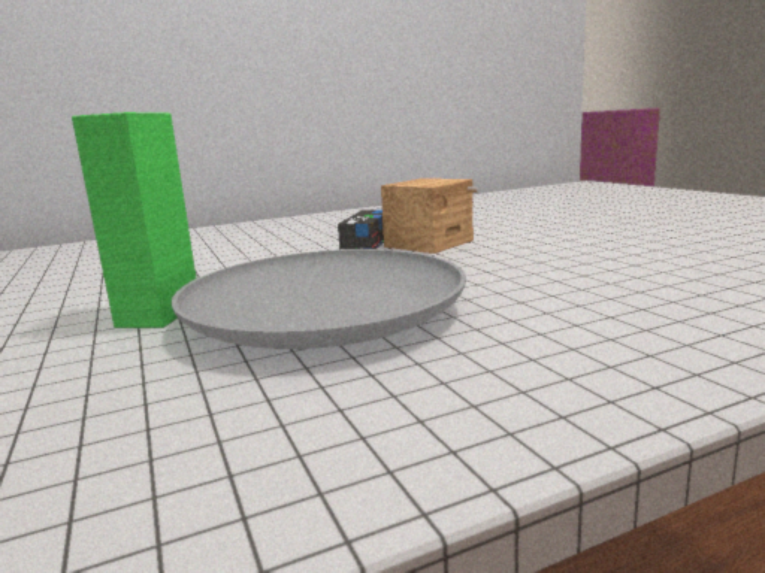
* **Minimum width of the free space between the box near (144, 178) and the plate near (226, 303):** 0.8 cm
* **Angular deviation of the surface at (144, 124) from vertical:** 0°
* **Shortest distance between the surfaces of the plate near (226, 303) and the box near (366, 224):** 9.1 cm
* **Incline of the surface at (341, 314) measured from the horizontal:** 0°
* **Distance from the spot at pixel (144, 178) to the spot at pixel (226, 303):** 10.7 cm
